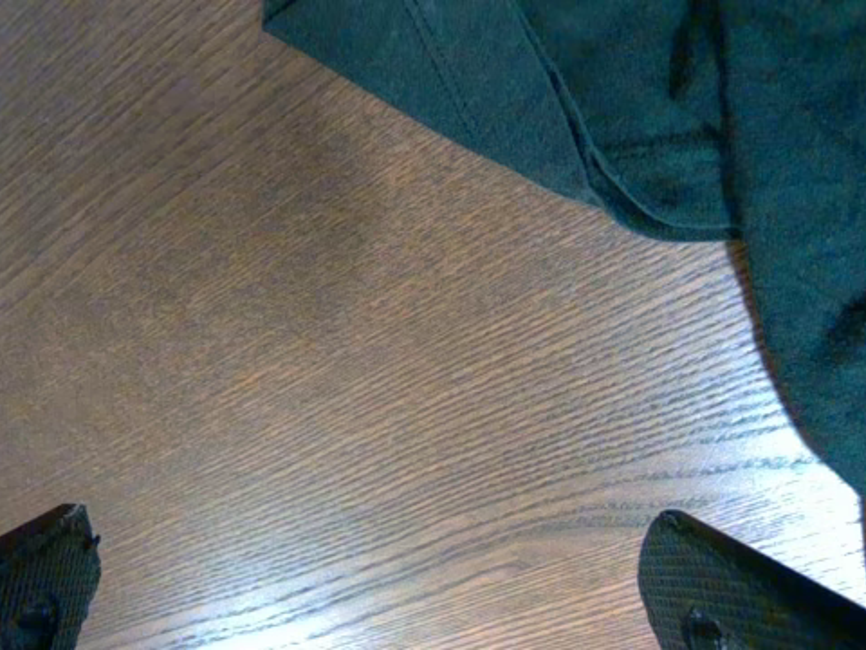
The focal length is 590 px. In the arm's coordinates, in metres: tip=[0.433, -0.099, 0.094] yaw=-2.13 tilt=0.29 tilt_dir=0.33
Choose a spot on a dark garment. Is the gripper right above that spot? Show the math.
Dark garment: pixel (727, 118)
Where the gripper would land: (441, 357)
Offset right in the picture ≈ 0.072 m
Offset up in the picture ≈ 0.072 m
Picture right, in the arm's axes = (cos(yaw), sin(yaw)) = (cos(-2.13), sin(-2.13)) = (-0.531, -0.848)
Picture up, in the arm's axes = (-sin(yaw), cos(yaw)) = (0.848, -0.531)
Move = offset right * picture right + offset up * picture up = 0.072 * (-0.531, -0.848) + 0.072 * (0.848, -0.531) = (0.023, -0.099) m
Target = tip + move = (0.433, -0.099) + (0.023, -0.099) = (0.456, -0.198) m
Distance to move = sqrt(0.023^2 + (-0.099)^2) = 0.102 m
Lined up (within 0.02 m)? 0.102 >= 0.02, so no
